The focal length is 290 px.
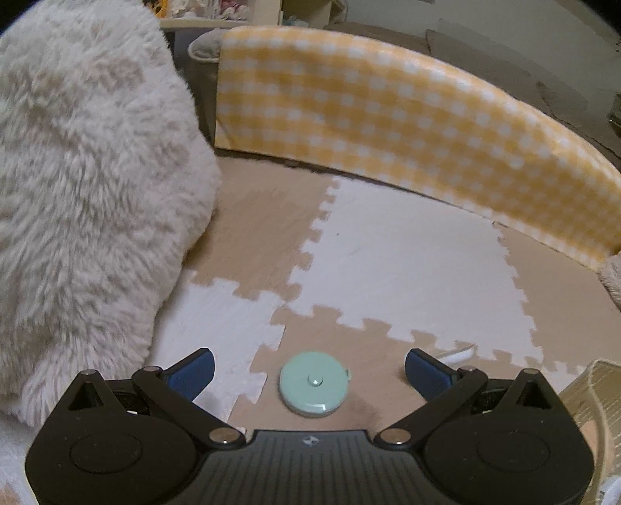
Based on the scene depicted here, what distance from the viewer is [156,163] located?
0.567 feet

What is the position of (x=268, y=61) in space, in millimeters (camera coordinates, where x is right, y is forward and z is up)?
(-62, 334, 329)

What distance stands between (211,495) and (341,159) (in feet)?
1.51

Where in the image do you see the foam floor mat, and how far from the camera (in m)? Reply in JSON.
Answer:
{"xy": [408, 264], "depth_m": 0.314}

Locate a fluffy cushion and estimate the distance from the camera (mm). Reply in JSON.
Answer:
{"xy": [85, 187], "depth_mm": 119}

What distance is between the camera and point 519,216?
1.329 ft

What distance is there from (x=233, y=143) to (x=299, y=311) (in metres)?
0.34

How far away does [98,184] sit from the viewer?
0.13 metres

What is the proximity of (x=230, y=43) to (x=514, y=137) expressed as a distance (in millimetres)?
448

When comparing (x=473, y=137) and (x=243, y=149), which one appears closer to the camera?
(x=473, y=137)

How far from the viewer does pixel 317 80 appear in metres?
0.34

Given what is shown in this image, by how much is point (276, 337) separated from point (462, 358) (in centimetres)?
14.4

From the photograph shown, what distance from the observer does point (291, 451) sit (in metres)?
0.06

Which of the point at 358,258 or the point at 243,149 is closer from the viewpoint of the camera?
the point at 358,258

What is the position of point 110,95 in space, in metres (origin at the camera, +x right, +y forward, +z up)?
(-0.127, 0.121, 0.118)

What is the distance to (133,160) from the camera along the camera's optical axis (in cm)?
14.9

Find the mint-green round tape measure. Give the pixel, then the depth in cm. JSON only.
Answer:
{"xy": [313, 383], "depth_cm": 19.2}

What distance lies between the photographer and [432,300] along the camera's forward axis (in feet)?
0.92

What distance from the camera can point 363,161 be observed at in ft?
1.40
